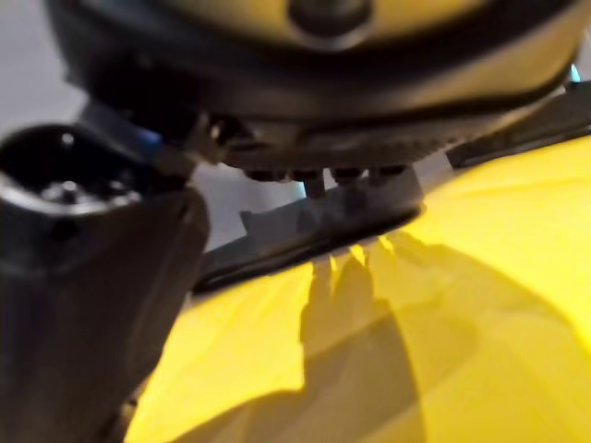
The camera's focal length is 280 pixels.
Q: how far away is pixel x=453, y=194 from the camera in this shot
Report lengths in mm. A rough figure will do. Format: JSON
A: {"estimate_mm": 246}
Q: Pixel x=402, y=32 is how far from the camera (mm)? A rough figure will do. Format: JSON
A: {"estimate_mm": 48}
Q: Find which of pixel x=415, y=137 and pixel x=392, y=234 lies farther from the camera. Format: JSON
A: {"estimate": "pixel x=392, y=234"}
Q: Is it pixel x=481, y=413 or pixel x=310, y=343 that's farther from the camera? Format: JSON
A: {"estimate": "pixel x=310, y=343"}
Q: Distance of pixel x=135, y=143 relative to pixel x=310, y=343 (mm)? A rough figure will do. Format: JSON
A: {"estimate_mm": 122}
Q: Along the viewing direction, how far away is pixel x=135, y=143 (mm)? A rough figure will do. Format: JSON
A: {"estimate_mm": 54}
